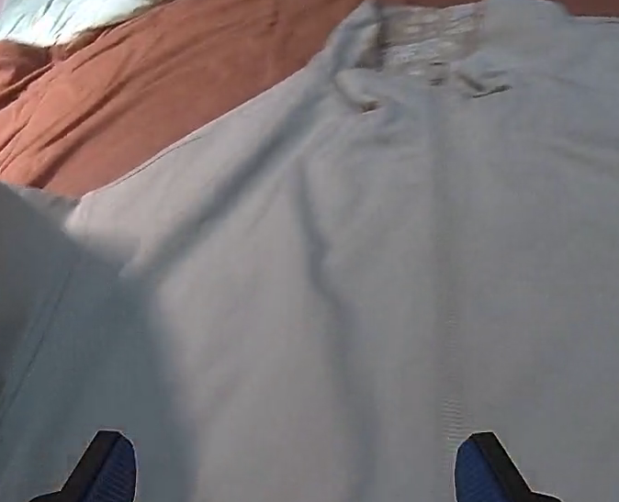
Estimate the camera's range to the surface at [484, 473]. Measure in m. 0.092 metres
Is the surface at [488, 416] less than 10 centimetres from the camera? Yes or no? No
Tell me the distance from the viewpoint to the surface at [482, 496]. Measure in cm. 9.1 centimetres
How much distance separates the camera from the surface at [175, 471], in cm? 28.2 centimetres
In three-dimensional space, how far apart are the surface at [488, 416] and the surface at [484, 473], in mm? 179 millimetres
